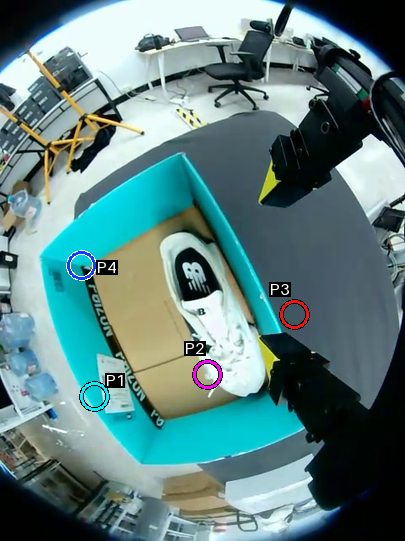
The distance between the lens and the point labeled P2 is 0.245 metres.
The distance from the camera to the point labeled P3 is 0.300 metres.
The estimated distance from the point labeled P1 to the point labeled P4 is 0.259 metres.
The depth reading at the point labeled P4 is 0.323 metres.
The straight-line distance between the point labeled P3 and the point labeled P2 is 0.196 metres.
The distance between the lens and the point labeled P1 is 0.189 metres.
